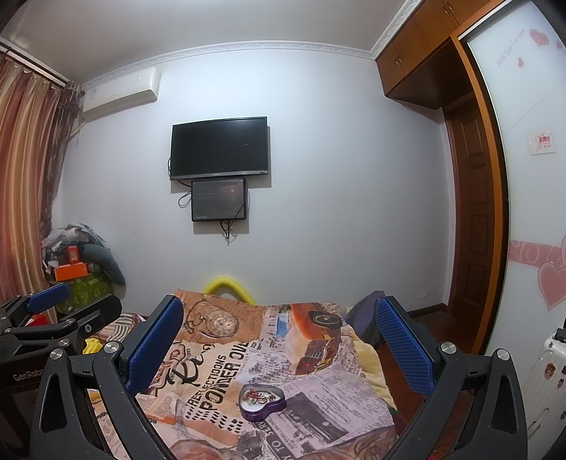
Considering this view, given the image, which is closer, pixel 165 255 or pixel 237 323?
pixel 237 323

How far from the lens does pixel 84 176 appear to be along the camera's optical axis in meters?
1.475

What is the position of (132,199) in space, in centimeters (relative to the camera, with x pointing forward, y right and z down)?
(154.3, -120.4, -25.0)

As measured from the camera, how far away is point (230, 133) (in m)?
1.523

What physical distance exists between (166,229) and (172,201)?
21.6 centimetres

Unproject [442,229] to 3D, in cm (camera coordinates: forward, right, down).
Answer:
(179.4, 150.9, -1.0)

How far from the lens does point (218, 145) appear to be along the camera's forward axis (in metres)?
1.519

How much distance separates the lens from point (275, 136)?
1.621m

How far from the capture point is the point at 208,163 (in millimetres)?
1518

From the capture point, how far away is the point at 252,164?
1.550 meters

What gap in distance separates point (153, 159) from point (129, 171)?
0.243 metres

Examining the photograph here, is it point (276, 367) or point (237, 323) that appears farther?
point (237, 323)

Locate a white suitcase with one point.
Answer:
[552, 368]

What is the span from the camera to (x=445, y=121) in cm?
162.6

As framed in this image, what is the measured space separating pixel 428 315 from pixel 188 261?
2225 mm

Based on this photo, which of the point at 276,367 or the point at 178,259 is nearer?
the point at 276,367

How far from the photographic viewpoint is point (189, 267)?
5.296 ft

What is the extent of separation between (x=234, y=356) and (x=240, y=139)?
1.404 meters
